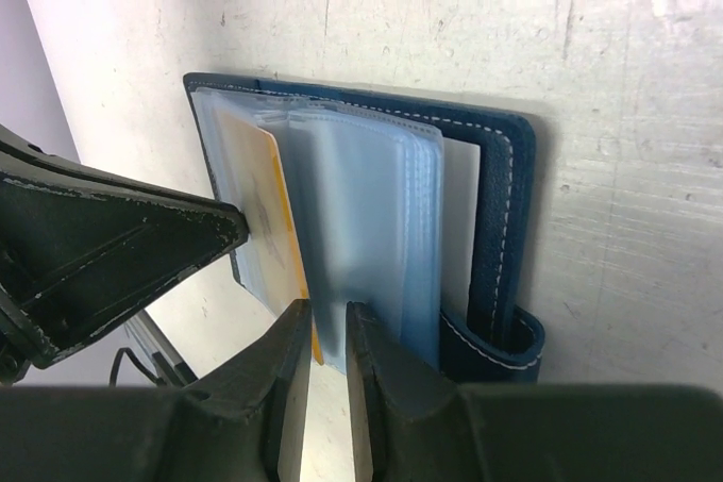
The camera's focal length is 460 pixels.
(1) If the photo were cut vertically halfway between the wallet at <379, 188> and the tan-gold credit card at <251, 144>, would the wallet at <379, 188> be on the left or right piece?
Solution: Right
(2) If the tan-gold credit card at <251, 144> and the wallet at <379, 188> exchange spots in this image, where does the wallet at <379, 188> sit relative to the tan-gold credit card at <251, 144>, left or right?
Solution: Left
